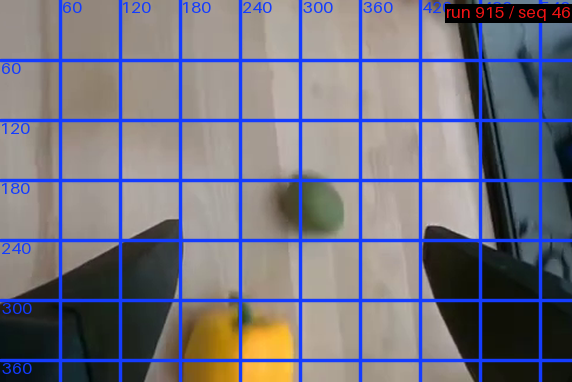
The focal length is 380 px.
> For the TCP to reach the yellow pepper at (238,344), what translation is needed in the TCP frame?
1.3 in left, then 5.4 in down, then 3.8 in forward
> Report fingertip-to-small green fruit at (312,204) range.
8.5 in
